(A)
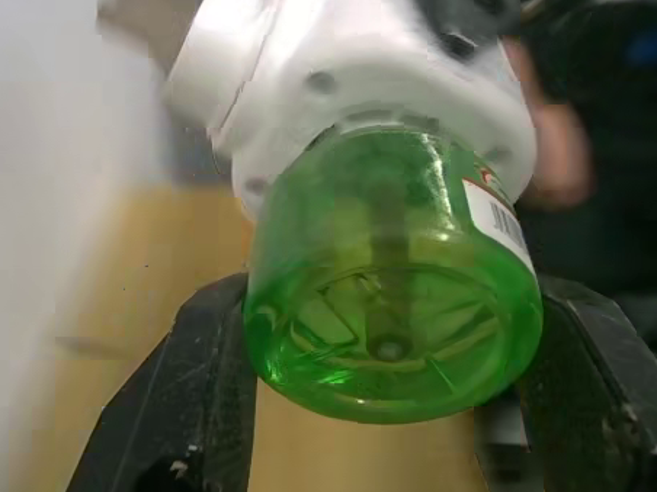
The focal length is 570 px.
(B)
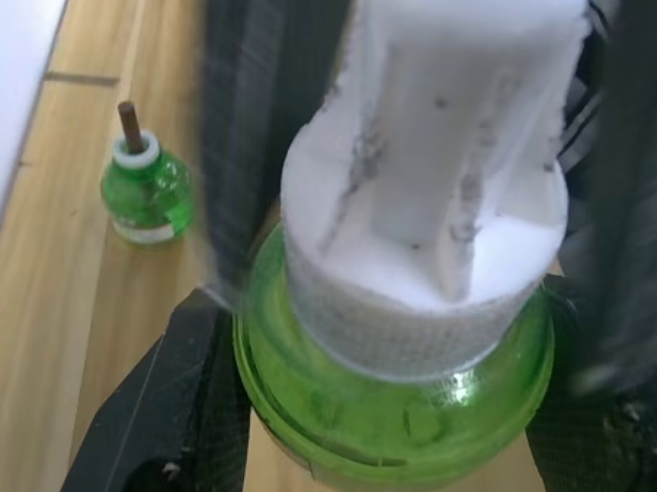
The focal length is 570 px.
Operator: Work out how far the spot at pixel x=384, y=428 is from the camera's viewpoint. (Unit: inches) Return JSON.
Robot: {"answer_in": 2.7}
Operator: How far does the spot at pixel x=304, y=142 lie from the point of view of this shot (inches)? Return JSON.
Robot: {"answer_in": 2.3}
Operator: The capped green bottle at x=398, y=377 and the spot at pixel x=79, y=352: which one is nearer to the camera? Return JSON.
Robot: {"answer": "capped green bottle at x=398, y=377"}
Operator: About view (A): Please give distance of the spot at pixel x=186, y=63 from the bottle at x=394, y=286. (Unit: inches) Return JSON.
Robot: {"answer_in": 2.5}
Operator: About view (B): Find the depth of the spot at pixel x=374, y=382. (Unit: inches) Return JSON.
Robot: {"answer_in": 2.6}
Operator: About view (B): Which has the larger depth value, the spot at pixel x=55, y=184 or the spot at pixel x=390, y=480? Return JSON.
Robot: {"answer": "spot at pixel x=55, y=184"}
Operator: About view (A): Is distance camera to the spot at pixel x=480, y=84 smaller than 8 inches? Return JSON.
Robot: {"answer": true}
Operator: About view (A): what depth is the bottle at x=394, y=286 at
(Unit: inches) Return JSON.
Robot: {"answer_in": 2.9}
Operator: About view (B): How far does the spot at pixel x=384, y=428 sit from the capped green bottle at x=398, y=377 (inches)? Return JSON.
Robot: {"answer_in": 0.3}
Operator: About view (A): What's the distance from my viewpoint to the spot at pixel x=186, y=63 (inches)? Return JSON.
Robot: {"answer_in": 4.2}
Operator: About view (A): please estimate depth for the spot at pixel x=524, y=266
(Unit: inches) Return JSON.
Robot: {"answer_in": 3.0}
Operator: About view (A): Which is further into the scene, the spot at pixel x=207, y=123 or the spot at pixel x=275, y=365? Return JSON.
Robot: {"answer": "spot at pixel x=207, y=123"}
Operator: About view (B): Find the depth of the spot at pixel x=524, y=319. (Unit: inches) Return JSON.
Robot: {"answer_in": 2.6}
